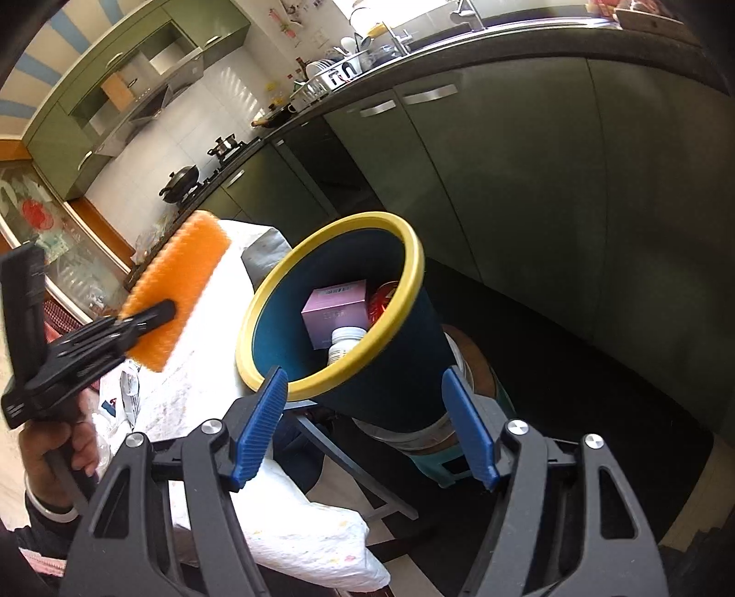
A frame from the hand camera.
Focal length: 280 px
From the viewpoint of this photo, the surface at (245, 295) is 0.408 metres away.
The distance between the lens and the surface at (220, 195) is 1.431 metres.
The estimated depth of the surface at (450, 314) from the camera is 0.947 metres.
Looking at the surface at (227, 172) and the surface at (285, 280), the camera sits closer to the surface at (285, 280).
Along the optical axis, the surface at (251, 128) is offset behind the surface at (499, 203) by 1.198 metres.
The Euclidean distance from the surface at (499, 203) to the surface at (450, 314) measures 0.503 metres.
